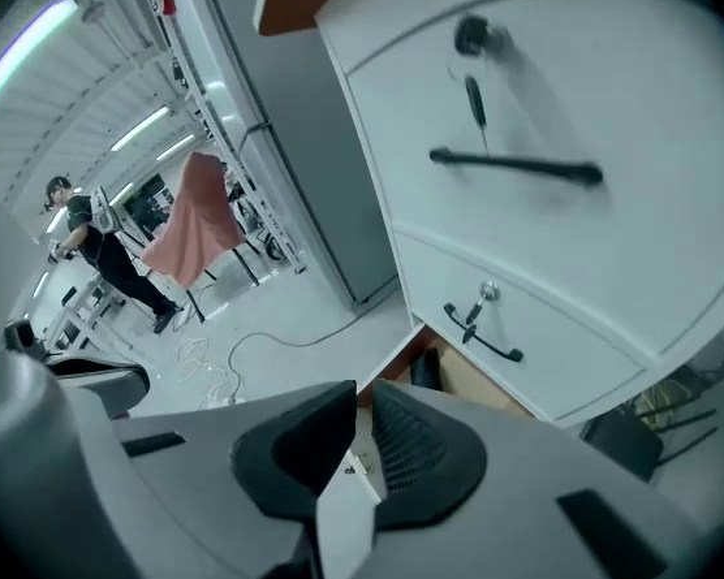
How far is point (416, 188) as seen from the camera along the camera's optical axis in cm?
18.1

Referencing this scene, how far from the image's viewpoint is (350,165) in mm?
519

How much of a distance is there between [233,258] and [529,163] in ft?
7.398

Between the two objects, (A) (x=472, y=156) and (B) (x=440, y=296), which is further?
(B) (x=440, y=296)

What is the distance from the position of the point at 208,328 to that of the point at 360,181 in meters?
1.276

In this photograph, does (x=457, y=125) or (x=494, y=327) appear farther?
(x=494, y=327)

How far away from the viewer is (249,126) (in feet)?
1.062

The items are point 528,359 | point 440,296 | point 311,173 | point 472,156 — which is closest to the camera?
point 472,156

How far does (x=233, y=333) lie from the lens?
0.975 metres

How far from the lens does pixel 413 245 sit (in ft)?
0.828

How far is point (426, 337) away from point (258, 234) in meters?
2.263

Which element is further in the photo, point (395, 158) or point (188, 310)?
point (188, 310)

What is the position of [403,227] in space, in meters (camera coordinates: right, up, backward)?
(0.053, 0.081, -0.244)

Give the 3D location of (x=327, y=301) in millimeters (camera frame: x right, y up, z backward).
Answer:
(-165, -56, -923)

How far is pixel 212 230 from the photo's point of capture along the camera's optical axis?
3.237ft

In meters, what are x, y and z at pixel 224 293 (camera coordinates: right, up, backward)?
(-1.071, -0.035, -1.350)

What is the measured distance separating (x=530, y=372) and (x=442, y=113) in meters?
0.280

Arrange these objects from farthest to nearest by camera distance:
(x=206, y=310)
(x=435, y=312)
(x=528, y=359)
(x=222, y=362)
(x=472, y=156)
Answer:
1. (x=206, y=310)
2. (x=222, y=362)
3. (x=435, y=312)
4. (x=528, y=359)
5. (x=472, y=156)

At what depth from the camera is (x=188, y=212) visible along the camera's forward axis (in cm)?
84.5

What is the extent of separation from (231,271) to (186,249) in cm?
67.6

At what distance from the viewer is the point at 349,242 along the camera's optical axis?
25.31 inches

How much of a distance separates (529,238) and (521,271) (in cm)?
3.2

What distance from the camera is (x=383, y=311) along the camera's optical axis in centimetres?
78.1
